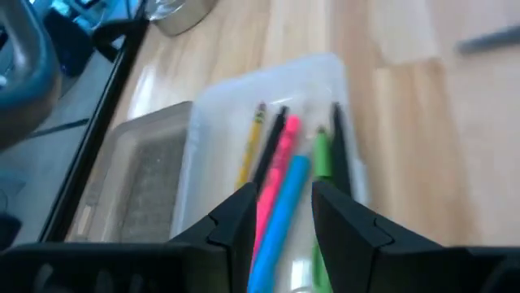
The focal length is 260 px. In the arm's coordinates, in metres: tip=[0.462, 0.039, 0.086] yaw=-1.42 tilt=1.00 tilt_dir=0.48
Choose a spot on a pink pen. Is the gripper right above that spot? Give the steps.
Pink pen: pixel (289, 133)
Going straight down, the gripper lands at: (334, 240)
Offset right in the image ≈ -0.020 m
Offset up in the image ≈ 0.082 m
Image right, in the arm's axes = (cos(yaw), sin(yaw)) = (cos(-1.42), sin(-1.42)) = (0.150, -0.989)
Image up, in the arm's axes = (-sin(yaw), cos(yaw)) = (0.989, 0.150)
Move = offset right × image right + offset up × image up = -0.020 × (0.150, -0.989) + 0.082 × (0.989, 0.150) = (0.078, 0.032) m
Target = tip + move = (0.462, 0.039) + (0.078, 0.032) = (0.540, 0.071) m
Length of the move = √(0.078² + 0.032²) = 0.084 m
Lined up (within 0.02 m)? 0.084 ≥ 0.02, so no
